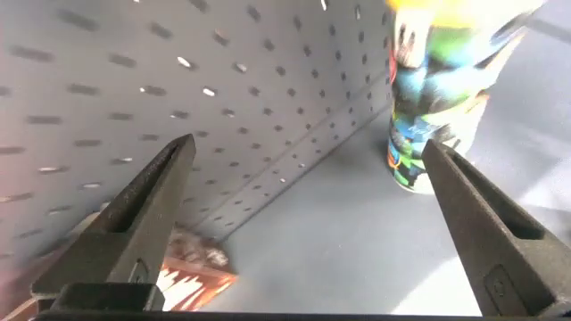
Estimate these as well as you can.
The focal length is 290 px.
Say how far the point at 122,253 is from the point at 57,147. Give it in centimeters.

15.2 cm

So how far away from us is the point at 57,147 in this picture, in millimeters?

181 mm

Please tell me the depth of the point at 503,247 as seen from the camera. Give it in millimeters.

78 mm

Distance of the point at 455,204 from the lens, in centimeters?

10.0 cm

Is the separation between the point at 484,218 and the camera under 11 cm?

Yep

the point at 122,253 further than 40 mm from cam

Yep

